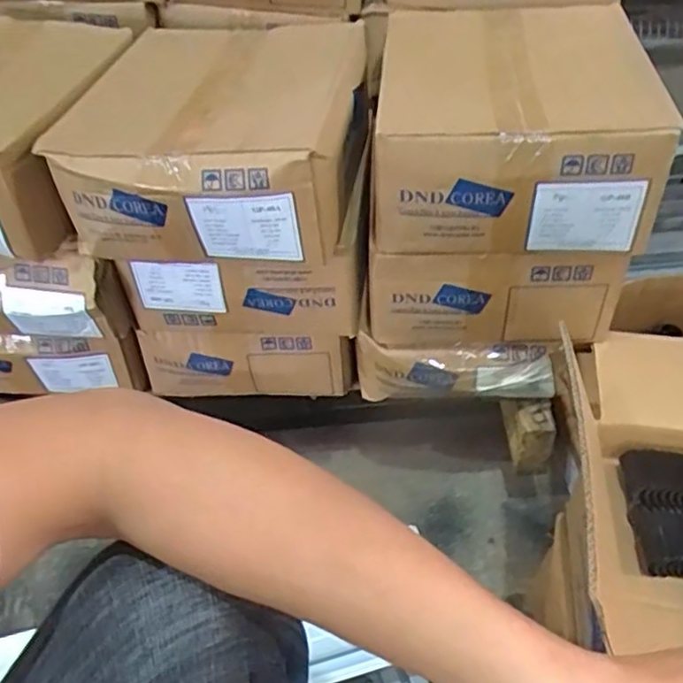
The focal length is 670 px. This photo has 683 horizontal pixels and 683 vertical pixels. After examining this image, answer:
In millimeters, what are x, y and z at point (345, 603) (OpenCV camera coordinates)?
(2, 106, 271)

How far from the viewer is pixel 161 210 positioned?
650 mm

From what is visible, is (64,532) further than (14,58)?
No

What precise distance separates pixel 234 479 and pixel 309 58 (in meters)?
0.562

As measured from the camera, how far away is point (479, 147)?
0.609 meters

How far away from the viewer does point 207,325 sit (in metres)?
0.826

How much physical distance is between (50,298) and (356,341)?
35.9 cm

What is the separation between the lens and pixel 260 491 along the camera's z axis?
28.8 cm

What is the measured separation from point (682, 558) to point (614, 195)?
341 millimetres

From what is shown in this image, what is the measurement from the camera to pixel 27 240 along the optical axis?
0.742 m

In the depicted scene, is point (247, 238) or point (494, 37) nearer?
point (247, 238)

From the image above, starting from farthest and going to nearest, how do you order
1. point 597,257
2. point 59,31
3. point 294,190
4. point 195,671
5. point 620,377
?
point 59,31 → point 620,377 → point 597,257 → point 294,190 → point 195,671

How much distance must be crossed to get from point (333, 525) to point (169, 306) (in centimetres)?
58.0

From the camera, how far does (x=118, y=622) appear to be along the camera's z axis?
294 mm

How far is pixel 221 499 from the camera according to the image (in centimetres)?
28.5

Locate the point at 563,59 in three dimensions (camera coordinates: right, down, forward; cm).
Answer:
(23.8, -30.3, 72.2)

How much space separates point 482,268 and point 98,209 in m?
0.398

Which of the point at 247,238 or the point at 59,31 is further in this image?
the point at 59,31

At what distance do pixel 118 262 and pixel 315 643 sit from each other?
458mm

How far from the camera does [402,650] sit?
268 millimetres

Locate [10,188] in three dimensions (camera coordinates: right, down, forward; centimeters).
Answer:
(-34.3, -15.9, 69.5)

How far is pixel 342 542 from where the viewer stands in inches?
10.87

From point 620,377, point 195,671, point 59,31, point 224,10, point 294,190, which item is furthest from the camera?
point 224,10
